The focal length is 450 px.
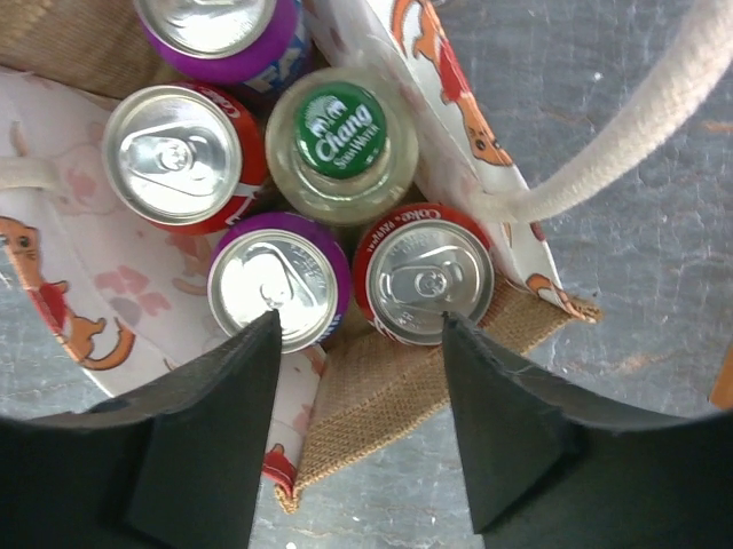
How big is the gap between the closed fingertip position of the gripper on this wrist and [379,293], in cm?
4.1

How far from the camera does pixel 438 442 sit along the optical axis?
0.327 metres

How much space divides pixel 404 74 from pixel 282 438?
15.1 cm

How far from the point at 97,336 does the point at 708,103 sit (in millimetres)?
371

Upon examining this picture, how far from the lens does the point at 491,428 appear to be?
0.093 metres

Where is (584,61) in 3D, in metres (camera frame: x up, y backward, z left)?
(0.136, -0.281, -0.138)

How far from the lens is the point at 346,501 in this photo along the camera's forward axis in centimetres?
33.4

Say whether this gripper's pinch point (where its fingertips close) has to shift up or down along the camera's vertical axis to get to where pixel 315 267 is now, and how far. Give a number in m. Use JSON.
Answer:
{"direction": "up", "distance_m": 0.020}

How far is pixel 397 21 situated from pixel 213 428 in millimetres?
140

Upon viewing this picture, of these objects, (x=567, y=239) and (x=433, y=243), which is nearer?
(x=433, y=243)

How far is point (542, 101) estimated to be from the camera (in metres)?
0.285

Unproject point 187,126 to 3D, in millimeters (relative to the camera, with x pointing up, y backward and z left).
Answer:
(58, -171, 69)

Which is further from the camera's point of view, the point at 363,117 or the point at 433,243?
the point at 433,243

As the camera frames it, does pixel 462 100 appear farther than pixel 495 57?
No

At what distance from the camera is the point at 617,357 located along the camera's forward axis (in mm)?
319

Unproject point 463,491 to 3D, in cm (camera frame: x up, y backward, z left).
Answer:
(-16.3, -33.5, -7.3)

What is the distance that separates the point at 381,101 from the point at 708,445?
148mm

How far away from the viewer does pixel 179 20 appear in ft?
0.547

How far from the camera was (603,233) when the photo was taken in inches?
11.88

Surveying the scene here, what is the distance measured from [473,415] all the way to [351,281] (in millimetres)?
101

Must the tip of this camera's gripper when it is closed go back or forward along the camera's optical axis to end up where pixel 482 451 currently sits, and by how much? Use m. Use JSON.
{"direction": "back", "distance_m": 0.049}

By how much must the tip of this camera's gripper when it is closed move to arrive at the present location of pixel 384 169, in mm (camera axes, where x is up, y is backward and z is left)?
(55, -11, -8)

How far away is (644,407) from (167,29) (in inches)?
14.75

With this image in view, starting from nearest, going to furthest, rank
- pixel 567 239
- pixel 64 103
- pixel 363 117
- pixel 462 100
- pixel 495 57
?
1. pixel 363 117
2. pixel 462 100
3. pixel 64 103
4. pixel 495 57
5. pixel 567 239

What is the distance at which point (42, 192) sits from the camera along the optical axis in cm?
16.5

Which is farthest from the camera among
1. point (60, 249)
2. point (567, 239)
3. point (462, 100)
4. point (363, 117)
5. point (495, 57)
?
point (567, 239)

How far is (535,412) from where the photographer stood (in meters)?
0.072
